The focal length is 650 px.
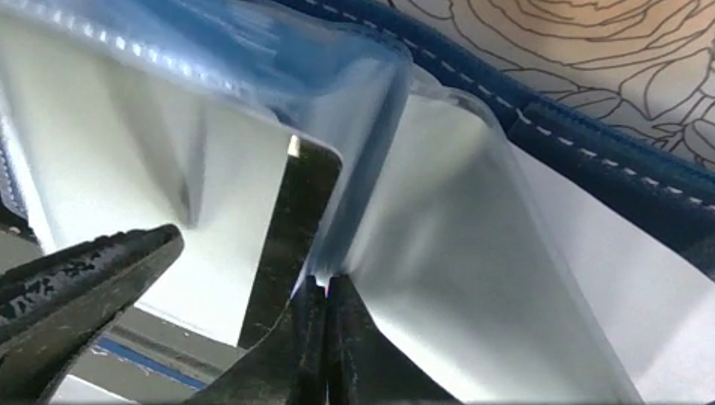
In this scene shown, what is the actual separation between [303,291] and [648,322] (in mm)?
63

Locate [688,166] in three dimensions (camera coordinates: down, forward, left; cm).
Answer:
(-0.5, 9.3, -4.7)

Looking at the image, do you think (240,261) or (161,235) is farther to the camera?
(240,261)

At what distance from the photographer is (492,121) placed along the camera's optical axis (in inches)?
3.73

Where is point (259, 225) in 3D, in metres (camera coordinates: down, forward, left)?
(0.004, 0.120, 0.018)

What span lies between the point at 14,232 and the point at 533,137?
168 millimetres

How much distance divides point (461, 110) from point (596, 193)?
0.083 feet

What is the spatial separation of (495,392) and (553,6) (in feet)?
0.265

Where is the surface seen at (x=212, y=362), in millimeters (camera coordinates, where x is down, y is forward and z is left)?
(55, 221, 50)

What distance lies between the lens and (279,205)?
11.4 centimetres

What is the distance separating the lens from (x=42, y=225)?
0.149 meters

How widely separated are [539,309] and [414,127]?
0.134 feet

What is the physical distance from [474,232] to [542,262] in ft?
0.039

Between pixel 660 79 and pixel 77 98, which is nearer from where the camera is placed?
pixel 660 79

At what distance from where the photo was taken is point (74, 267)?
3.51 inches

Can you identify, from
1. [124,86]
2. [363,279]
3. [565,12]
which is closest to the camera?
[565,12]

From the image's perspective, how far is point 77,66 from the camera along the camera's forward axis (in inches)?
4.18

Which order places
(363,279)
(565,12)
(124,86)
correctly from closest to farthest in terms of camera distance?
(565,12) < (124,86) < (363,279)

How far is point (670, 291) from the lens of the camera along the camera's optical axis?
0.107 meters

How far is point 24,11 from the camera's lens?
101 millimetres

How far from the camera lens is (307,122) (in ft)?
0.323

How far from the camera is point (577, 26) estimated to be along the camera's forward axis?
8.3 centimetres
